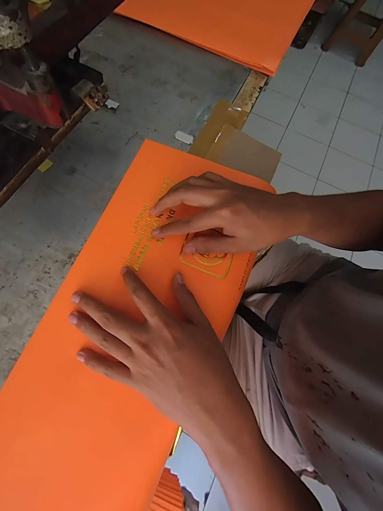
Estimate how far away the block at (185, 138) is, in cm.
36.7
